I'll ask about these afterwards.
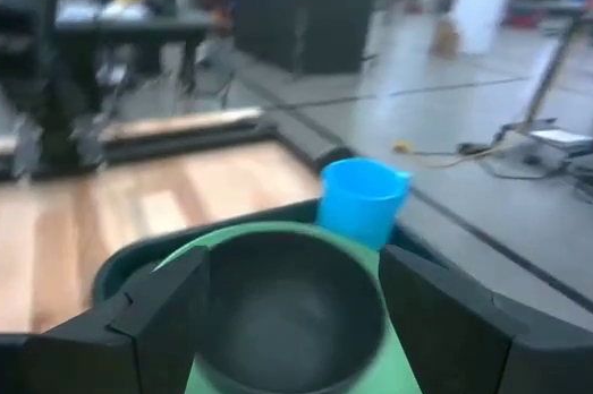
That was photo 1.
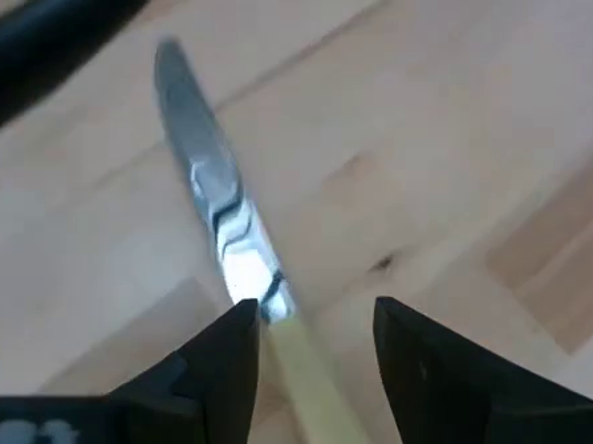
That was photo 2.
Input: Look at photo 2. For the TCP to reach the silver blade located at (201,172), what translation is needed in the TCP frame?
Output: Left by 36mm, up by 28mm, forward by 45mm.
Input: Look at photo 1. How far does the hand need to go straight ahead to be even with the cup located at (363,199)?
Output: About 251mm.
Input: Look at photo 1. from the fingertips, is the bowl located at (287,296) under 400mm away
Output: Yes.
